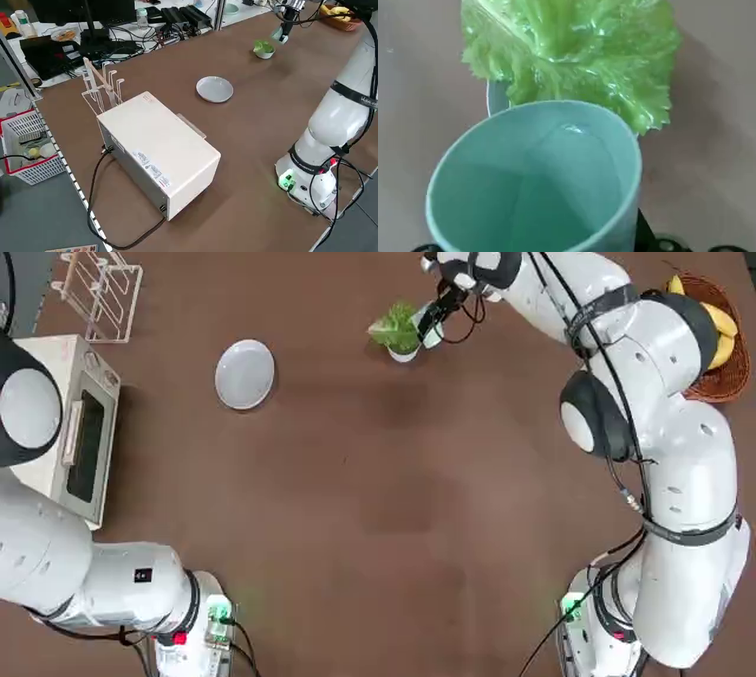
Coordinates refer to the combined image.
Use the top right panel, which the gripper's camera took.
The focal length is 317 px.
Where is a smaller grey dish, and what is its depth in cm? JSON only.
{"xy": [496, 97], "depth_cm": 23.3}
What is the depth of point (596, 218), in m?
0.15
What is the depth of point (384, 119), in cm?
34.6
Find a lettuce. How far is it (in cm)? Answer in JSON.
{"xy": [577, 36], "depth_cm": 19.4}
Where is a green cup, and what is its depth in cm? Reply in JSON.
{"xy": [535, 187], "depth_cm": 15.2}
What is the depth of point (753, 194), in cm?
19.8
